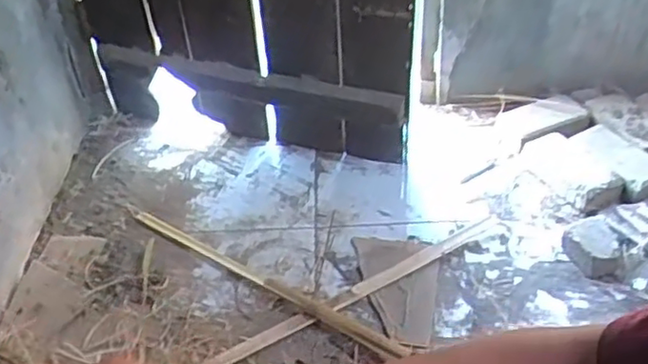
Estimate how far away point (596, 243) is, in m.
1.321
